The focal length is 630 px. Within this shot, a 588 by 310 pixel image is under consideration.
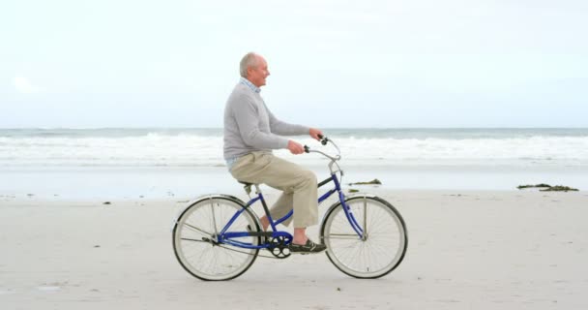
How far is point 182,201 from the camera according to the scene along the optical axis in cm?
973

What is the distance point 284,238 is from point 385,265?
2.77ft

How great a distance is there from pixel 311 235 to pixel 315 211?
2.32 meters

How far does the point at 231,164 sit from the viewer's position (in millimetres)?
4730

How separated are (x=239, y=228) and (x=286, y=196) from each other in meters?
0.44

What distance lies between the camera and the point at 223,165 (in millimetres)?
19203

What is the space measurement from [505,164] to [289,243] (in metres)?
16.9

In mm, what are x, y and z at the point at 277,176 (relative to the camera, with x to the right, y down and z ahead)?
(-125, 161, 4684)

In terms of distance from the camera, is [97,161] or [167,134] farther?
[167,134]

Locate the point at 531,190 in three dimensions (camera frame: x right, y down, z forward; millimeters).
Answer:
(4355, 648, 11641)

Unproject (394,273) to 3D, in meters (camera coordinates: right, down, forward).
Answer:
(0.80, 0.95, 5.09)

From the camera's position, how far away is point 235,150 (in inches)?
185

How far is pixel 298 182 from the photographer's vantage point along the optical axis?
467 centimetres

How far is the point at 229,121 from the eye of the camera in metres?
4.68

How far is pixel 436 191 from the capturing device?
1141cm

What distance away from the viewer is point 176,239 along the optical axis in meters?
4.85

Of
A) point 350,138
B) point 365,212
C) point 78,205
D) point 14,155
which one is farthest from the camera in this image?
point 350,138

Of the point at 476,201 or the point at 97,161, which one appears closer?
the point at 476,201

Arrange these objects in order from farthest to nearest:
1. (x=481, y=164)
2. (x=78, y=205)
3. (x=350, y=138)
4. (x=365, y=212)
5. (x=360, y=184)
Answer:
1. (x=350, y=138)
2. (x=481, y=164)
3. (x=360, y=184)
4. (x=78, y=205)
5. (x=365, y=212)

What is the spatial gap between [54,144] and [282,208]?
29.4 m

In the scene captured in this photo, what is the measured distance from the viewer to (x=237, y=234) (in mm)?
4836

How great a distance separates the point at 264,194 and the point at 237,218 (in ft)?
20.0

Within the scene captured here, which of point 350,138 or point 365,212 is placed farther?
point 350,138
